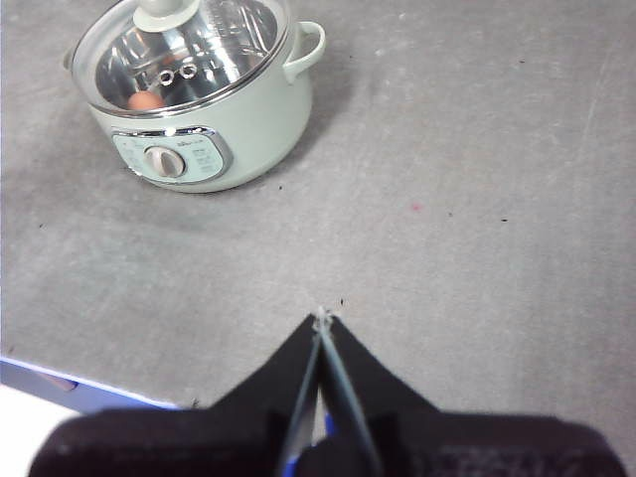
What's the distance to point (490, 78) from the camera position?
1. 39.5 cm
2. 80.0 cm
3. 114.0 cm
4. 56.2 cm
4. 56.2 cm
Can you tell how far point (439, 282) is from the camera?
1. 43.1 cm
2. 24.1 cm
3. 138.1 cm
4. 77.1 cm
1. 43.1 cm
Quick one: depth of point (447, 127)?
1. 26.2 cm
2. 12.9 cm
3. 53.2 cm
3. 53.2 cm
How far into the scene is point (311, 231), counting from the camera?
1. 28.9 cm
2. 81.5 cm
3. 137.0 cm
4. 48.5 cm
4. 48.5 cm
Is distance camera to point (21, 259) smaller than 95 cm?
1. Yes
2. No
1. Yes
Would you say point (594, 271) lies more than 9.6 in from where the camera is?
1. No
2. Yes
2. Yes
